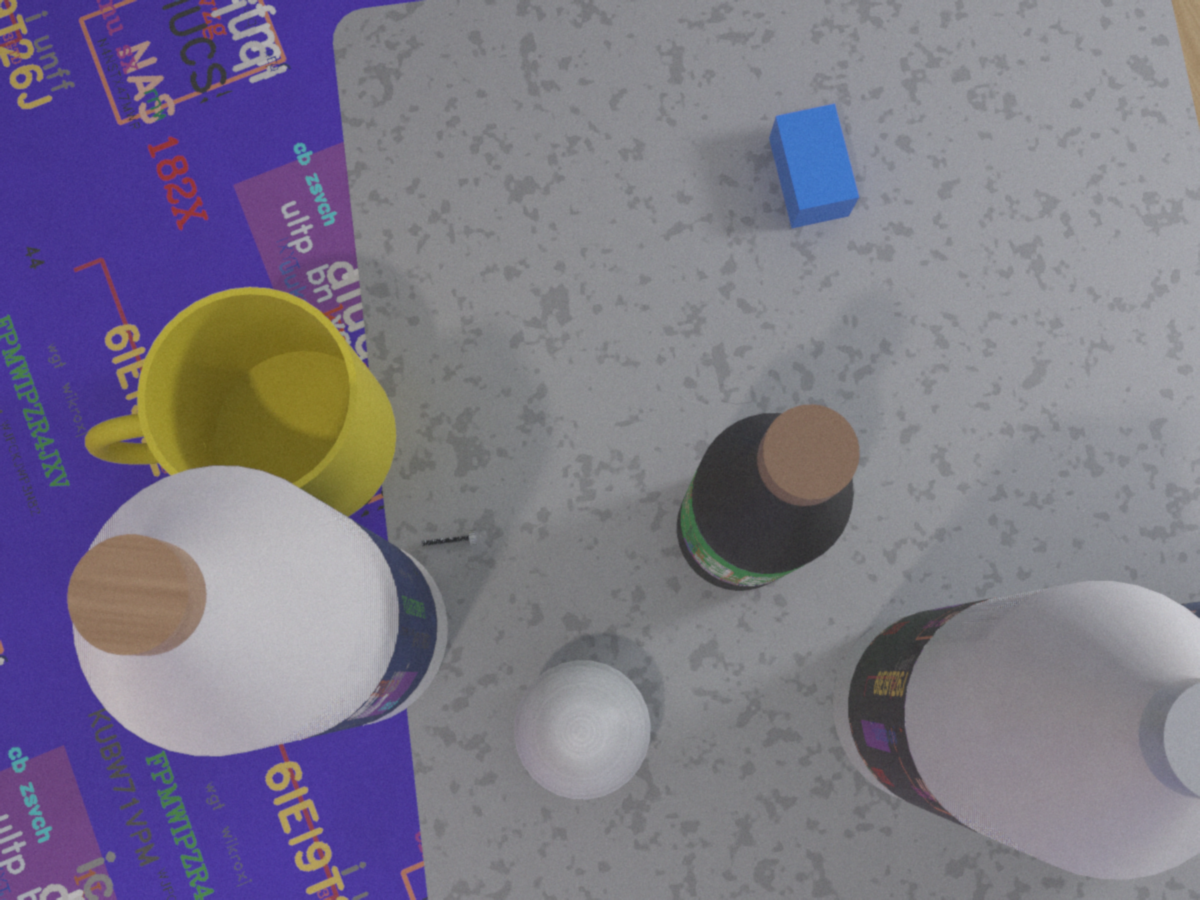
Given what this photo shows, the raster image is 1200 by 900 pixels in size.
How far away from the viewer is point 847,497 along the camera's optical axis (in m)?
0.503

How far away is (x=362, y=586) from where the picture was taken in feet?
1.383

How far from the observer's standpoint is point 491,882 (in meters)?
0.626

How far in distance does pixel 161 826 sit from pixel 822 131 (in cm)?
45.1

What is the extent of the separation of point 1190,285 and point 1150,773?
0.393m

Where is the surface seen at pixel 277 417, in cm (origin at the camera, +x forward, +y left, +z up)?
(65.7, 15.5, 1.6)

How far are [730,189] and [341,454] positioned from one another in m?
0.247

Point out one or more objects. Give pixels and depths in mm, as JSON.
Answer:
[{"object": "mug", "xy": [258, 399], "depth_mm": 659}, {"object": "bolt", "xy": [454, 539], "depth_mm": 647}]

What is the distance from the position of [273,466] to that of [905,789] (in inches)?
12.83

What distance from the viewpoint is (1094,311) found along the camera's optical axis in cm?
66.8

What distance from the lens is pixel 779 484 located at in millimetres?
422

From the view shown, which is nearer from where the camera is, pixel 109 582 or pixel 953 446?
pixel 109 582

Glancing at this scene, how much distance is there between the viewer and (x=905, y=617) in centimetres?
59.9

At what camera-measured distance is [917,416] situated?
660 mm

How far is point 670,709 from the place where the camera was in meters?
0.638

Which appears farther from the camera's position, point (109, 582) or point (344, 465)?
point (344, 465)

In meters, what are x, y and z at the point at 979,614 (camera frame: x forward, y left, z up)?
(0.454, -0.126, -0.055)

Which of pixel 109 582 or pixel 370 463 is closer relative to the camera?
pixel 109 582
